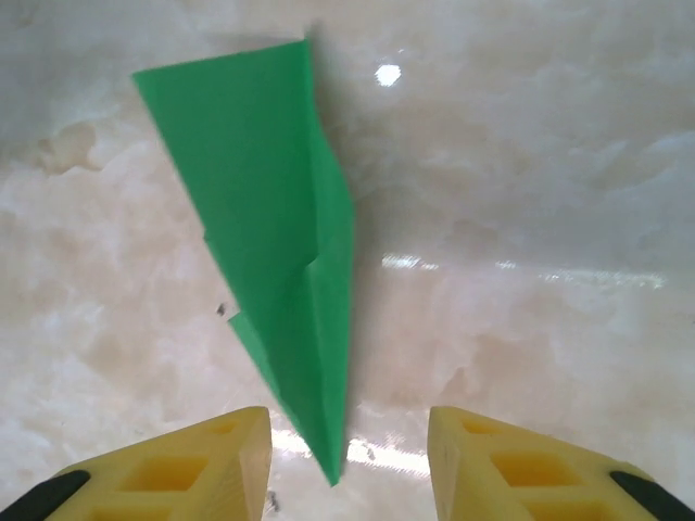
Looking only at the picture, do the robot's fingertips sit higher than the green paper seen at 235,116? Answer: no
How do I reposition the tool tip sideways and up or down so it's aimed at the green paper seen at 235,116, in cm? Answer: left 5 cm and up 5 cm
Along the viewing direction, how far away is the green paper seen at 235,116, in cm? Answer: about 17 cm
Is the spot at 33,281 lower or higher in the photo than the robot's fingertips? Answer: higher
